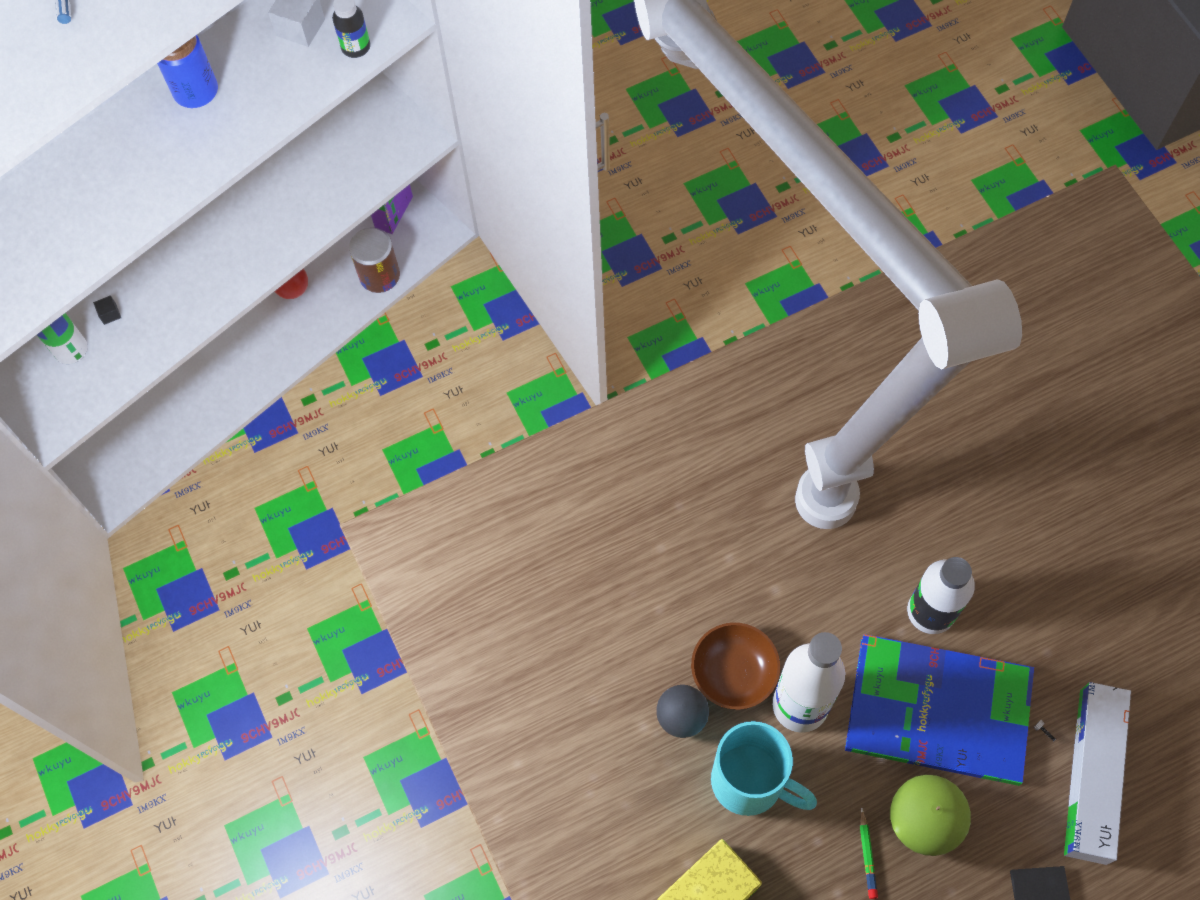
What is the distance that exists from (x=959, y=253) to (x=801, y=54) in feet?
3.911

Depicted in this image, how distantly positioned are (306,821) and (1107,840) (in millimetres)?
1295

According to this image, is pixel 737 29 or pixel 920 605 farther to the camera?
pixel 737 29

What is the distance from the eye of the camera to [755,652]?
1.631 metres

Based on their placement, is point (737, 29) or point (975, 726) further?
point (737, 29)

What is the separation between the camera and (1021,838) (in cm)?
155.6

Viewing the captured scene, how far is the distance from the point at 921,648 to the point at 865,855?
0.228 m

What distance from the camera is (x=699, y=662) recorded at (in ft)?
5.315

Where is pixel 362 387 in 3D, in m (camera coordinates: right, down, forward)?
(-0.416, -0.110, 2.642)

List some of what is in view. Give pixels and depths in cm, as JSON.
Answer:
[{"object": "pencil", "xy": [868, 857], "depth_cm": 154.4}, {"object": "mug", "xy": [756, 771], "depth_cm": 158.5}]

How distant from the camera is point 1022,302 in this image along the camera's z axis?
1.795 m

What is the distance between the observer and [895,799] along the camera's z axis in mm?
1528

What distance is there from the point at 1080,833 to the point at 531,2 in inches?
43.22

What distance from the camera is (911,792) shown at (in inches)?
59.59

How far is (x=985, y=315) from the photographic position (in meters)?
1.071

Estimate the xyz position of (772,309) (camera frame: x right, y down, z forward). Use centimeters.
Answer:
(30.7, -25.0, 268.3)

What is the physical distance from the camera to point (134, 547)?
2.536 m

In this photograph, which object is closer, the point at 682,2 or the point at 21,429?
the point at 682,2
